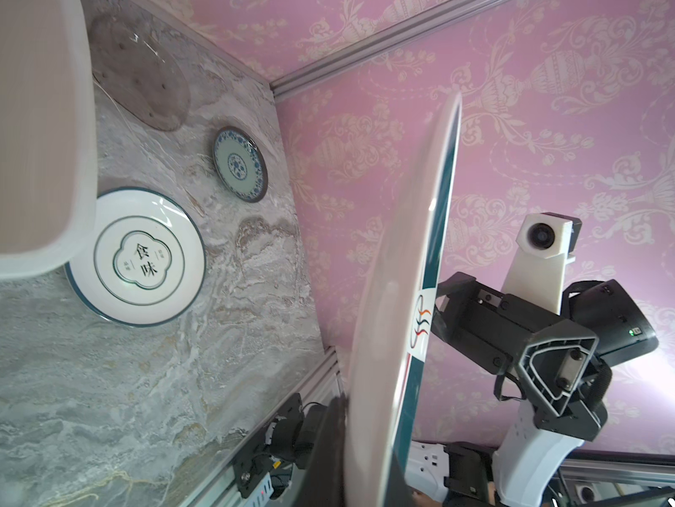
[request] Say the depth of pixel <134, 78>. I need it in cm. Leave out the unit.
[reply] 45.1
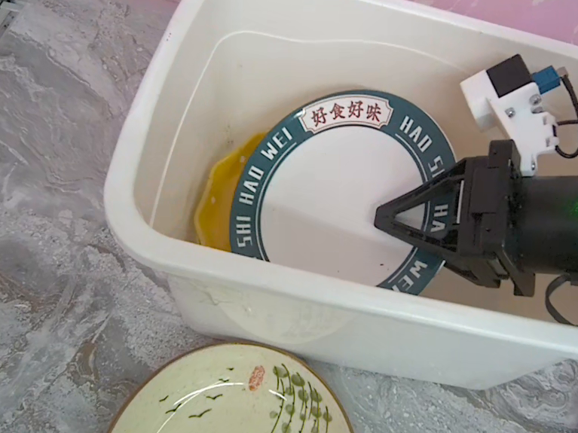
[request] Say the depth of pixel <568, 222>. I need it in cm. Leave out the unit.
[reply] 26.1
